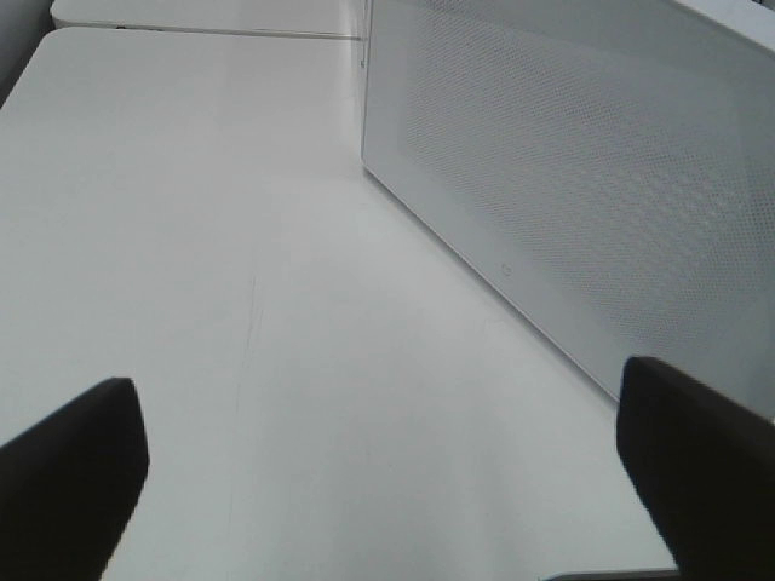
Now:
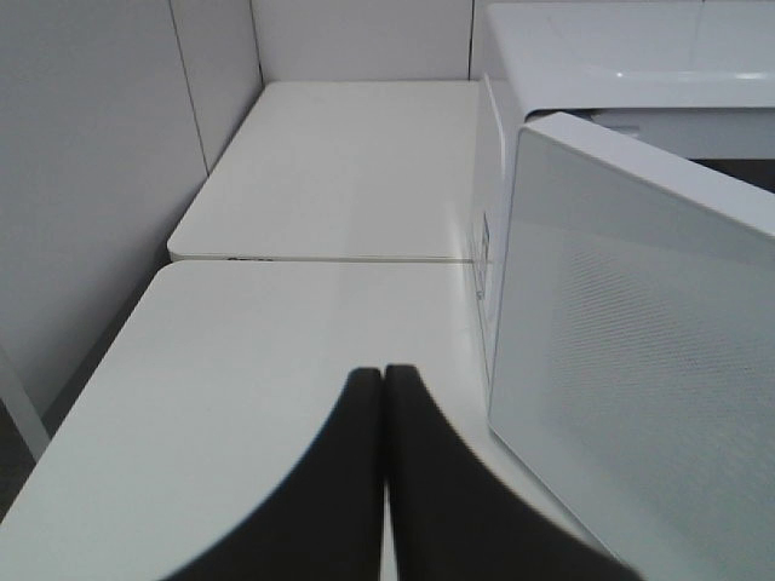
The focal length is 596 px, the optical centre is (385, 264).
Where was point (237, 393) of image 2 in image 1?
[137, 144]
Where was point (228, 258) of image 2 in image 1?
[115, 27]
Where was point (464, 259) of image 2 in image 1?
[353, 36]
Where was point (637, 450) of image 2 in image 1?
[466, 155]
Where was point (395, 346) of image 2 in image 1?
[285, 109]
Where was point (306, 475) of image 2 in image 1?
on the gripper
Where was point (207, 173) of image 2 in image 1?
out of view
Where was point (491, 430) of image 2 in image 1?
[364, 169]
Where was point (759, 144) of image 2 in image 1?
out of view
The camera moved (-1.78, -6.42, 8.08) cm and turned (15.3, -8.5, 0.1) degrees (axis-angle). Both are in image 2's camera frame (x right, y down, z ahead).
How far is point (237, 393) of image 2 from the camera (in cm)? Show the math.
In image 1: (137, 144)
Lens distortion: small
Without the rotation = (137, 144) rotated by (-15.3, 8.5, -0.1) degrees = (239, 307)
Disparity in y = 307 - 393 = -86 px
Pixels from centre = 307 - 264 = 43 px
Depth = (focal length * move down - pixels from centre * move ahead) / disparity = (596 * (-6.42) - 43 * 8.08) / (-86) = (-3826.32 - 347.44) / (-86) = -4173.76 / (-86) = 48.5 cm
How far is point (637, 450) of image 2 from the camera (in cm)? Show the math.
In image 1: (466, 155)
Lens distortion: small
Without the rotation = (466, 155) rotated by (-15.3, 8.5, -0.1) degrees = (557, 315)
Disparity in y = 315 - 450 = -135 px
Pixels from centre = 315 - 264 = 51 px
Depth = (focal length * move down - pixels from centre * move ahead) / disparity = (596 * (-6.42) - 51 * 8.08) / (-135) = (-3826.32 - 412.08) / (-135) = -4238.4 / (-135) = 31.4 cm
